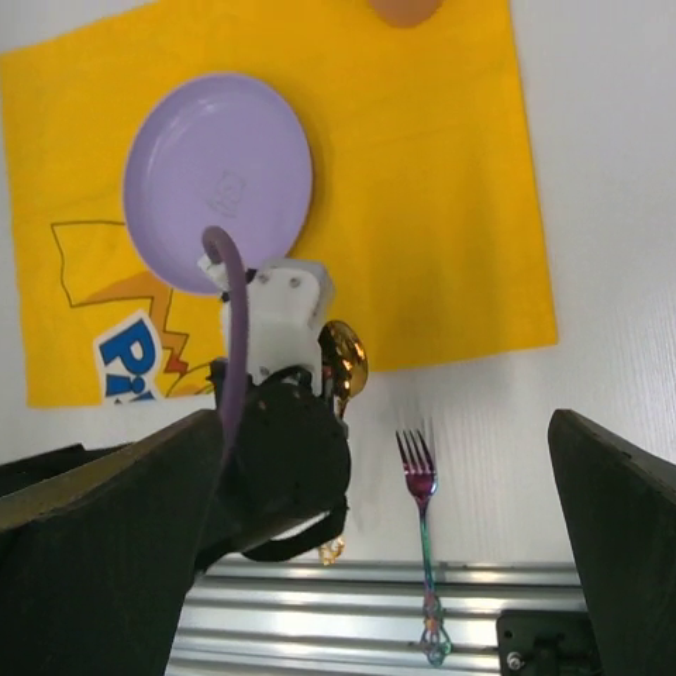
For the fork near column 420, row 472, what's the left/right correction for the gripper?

Right by 0.9 in.

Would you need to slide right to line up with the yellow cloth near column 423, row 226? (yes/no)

Yes.

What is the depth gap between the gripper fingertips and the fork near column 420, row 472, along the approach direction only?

5.3 in.

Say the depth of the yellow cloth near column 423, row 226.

18.2 in.

